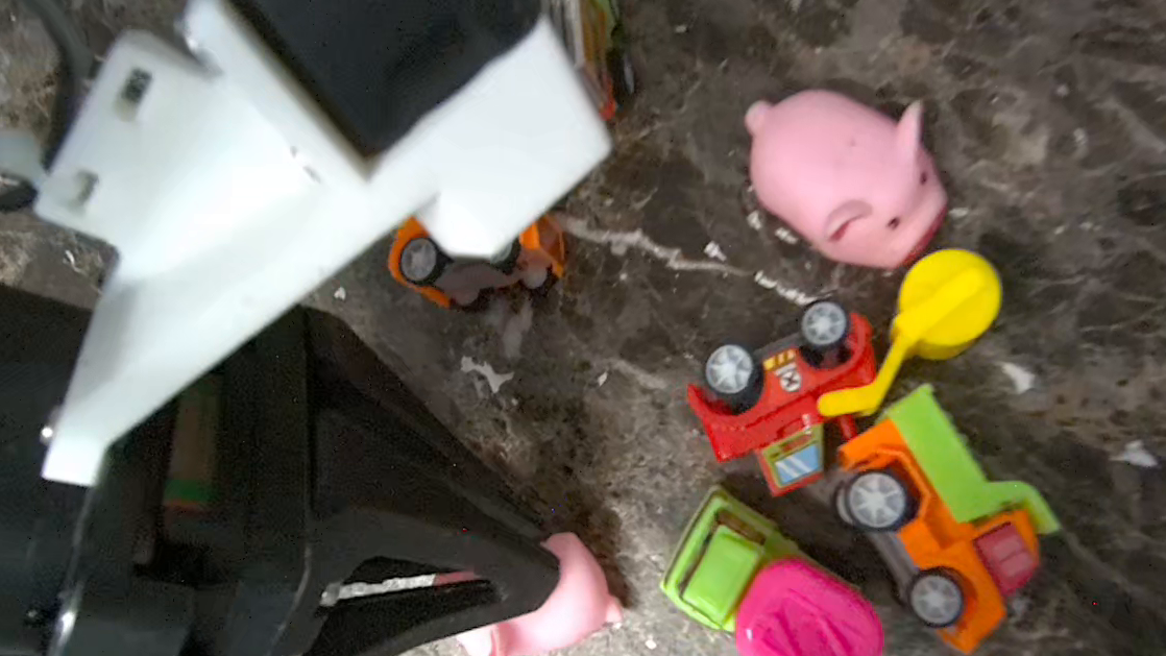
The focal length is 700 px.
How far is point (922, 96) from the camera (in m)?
0.180
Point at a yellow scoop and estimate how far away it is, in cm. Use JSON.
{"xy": [949, 298], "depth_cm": 15.1}
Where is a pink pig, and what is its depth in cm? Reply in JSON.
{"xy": [845, 176], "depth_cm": 16.1}
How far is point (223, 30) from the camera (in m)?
0.074
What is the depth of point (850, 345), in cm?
15.7
